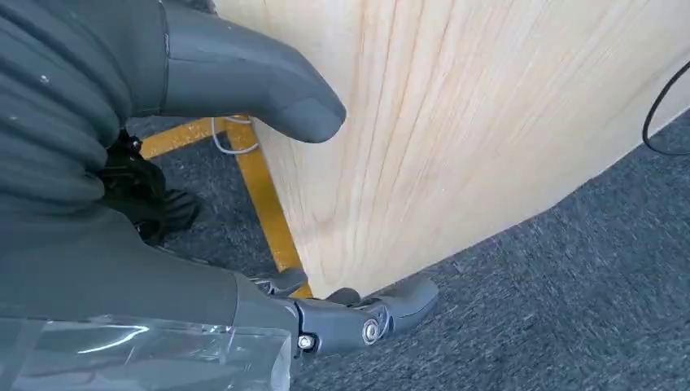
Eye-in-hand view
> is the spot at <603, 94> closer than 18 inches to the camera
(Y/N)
Y.
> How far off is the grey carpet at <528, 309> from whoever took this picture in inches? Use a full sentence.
The range from the camera to the grey carpet at <528, 309> is 25.1 inches.
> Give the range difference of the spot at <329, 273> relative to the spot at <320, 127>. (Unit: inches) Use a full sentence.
From the viewpoint, the spot at <329, 273> is farther than the spot at <320, 127> by approximately 11.0 inches.
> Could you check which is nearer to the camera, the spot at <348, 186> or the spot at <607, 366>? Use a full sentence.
Of the spot at <348, 186> and the spot at <607, 366>, the lower depth value goes to the spot at <348, 186>.
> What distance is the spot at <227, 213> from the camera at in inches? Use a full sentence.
The spot at <227, 213> sits 26.9 inches from the camera.
